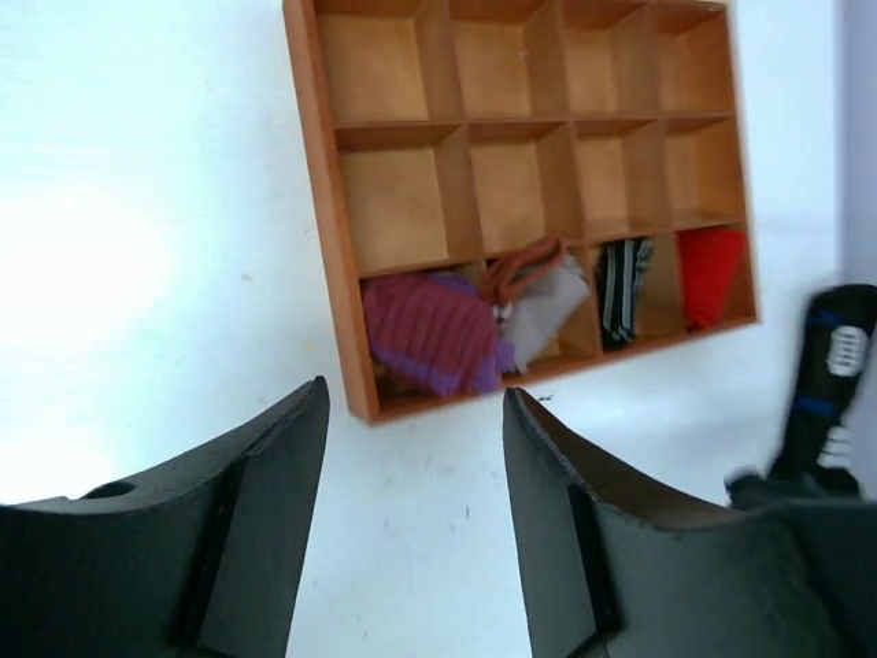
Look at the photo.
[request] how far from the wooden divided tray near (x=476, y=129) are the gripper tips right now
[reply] about 257 millimetres
